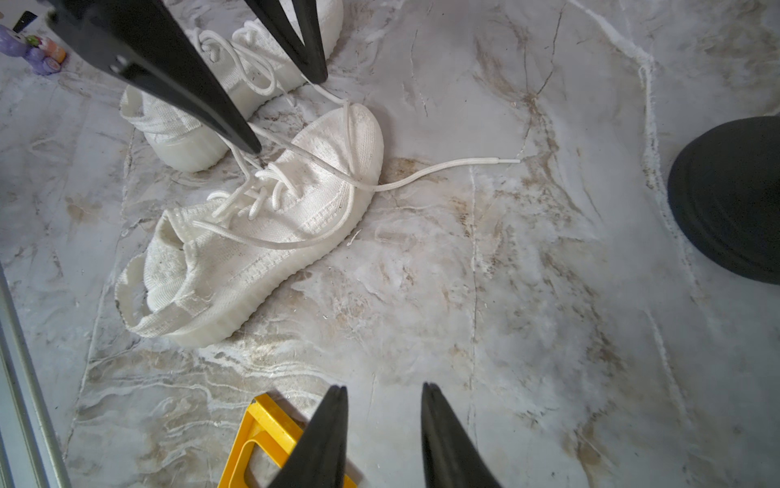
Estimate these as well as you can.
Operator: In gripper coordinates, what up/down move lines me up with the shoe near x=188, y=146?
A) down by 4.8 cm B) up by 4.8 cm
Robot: B)
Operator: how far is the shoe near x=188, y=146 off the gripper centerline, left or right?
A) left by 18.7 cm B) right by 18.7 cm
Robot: A)
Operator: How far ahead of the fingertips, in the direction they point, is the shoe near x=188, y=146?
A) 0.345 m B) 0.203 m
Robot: B)
